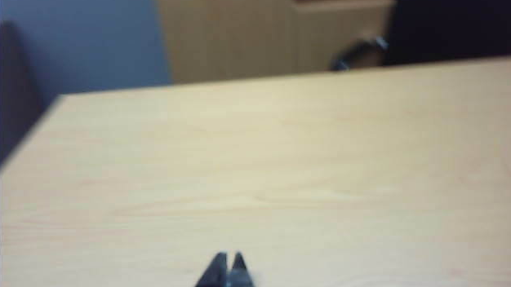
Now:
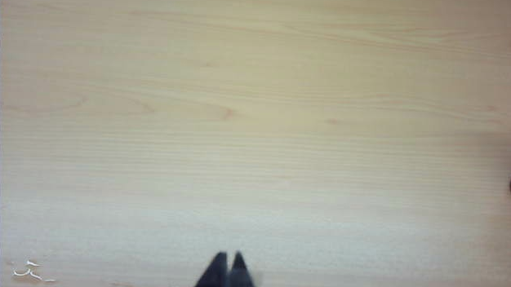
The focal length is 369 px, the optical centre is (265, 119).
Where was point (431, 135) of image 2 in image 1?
out of view
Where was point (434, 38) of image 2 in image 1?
[393, 180]
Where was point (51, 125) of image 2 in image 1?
out of view
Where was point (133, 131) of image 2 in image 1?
out of view
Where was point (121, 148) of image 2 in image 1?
out of view
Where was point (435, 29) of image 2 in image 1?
[392, 168]
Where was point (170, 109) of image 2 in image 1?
out of view
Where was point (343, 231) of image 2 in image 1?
out of view
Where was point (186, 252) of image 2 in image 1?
out of view
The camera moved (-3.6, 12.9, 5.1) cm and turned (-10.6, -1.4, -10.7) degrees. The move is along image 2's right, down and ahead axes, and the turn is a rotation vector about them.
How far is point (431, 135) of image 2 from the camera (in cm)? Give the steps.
In image 1: out of view, so can't triangulate
Depth by eye: about 33.0 cm
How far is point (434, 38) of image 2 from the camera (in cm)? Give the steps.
In image 1: (393, 180)
Lens distortion: small
Corrected for the turn = (393, 180) rotated by (10.6, 1.4, 10.7) degrees = (393, 135)
Shift in y = 135 - 38 = 97 px
Pixels from centre = 135 - 119 = 16 px
Depth = (focal length * move down - pixels from centre * move ahead) / shift = (369 * 12.9 - 16 * 5.1) / 97 = (4760.1 - 81.6) / 97 = 4678.5 / 97 = 48.2 cm
